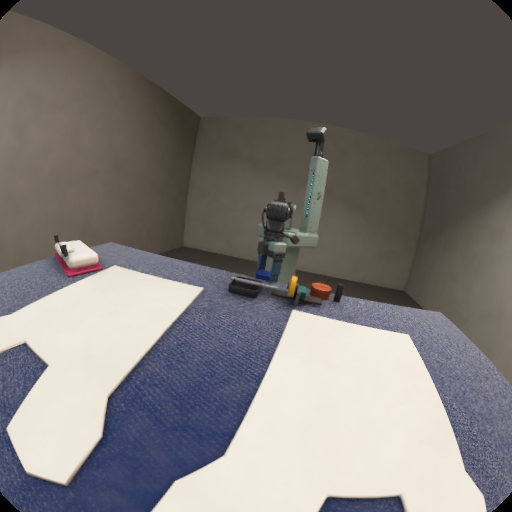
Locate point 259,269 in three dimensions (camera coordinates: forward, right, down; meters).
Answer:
(0.743, 0.012, 0.048)

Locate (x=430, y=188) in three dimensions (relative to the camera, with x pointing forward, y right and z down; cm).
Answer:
(261.8, 302.2, -116.9)

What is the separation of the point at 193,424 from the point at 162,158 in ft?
10.961

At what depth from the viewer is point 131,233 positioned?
2.517 m

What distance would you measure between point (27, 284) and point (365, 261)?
3.905 m

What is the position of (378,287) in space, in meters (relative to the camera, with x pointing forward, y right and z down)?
(3.232, 2.153, 0.554)

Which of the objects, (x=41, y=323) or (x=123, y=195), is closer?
(x=41, y=323)

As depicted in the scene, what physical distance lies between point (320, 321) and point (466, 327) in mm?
2494

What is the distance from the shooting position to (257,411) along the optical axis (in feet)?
0.770

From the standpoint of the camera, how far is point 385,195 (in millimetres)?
2973

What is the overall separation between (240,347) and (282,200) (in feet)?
1.866

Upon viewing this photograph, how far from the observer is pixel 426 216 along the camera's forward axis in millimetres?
2747

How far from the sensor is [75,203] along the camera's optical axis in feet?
5.042

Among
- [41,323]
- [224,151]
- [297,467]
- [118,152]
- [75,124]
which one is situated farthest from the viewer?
[224,151]

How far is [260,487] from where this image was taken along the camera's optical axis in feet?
0.404

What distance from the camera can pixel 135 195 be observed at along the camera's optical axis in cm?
242.3

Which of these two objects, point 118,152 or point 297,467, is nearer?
point 297,467

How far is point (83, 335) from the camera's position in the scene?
0.284 metres

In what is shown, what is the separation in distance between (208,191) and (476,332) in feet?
14.754

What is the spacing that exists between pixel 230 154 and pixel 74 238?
2818 mm

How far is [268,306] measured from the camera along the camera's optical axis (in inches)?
22.57

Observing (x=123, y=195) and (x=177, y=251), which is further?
(x=177, y=251)

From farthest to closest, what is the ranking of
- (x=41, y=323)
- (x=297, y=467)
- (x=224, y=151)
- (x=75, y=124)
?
(x=224, y=151) > (x=75, y=124) > (x=41, y=323) > (x=297, y=467)
